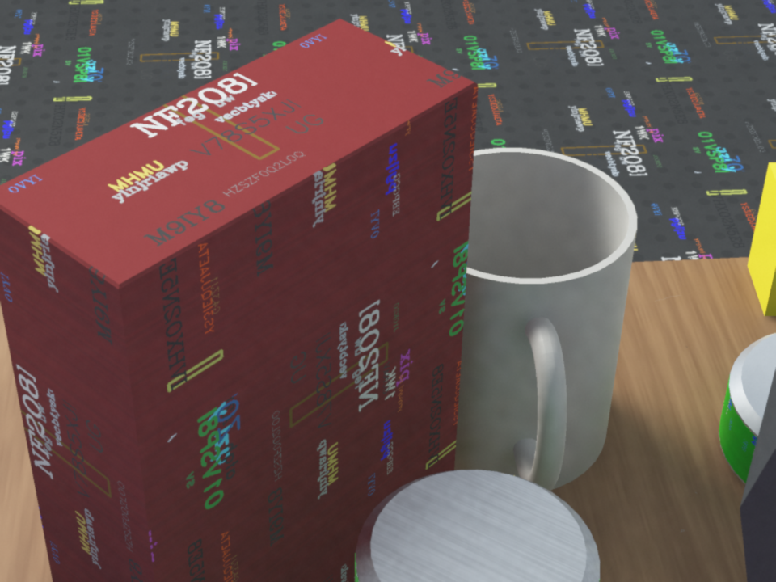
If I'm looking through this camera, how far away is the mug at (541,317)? About 20.8 in
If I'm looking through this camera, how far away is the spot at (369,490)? About 20.3 in
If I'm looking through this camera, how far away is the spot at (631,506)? About 22.9 in
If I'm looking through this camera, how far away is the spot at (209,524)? About 17.8 in
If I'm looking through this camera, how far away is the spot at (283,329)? About 17.1 in
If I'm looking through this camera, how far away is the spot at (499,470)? About 22.7 in
